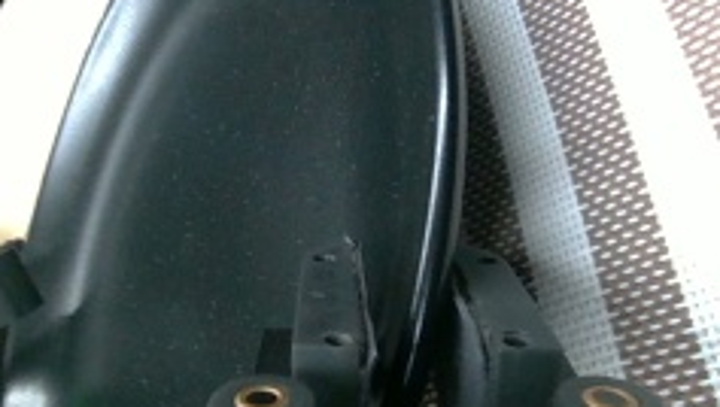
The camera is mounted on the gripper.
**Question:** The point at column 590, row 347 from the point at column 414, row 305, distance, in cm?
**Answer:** 3.7

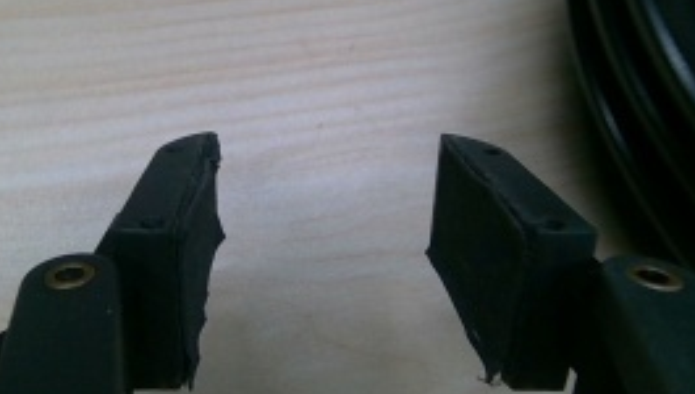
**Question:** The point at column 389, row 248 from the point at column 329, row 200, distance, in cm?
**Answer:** 1.8

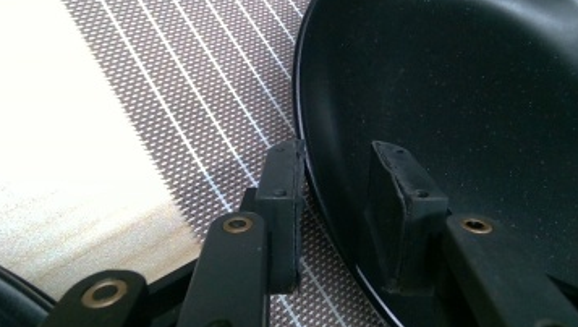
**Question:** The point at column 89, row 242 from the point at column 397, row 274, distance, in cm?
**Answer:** 8.5

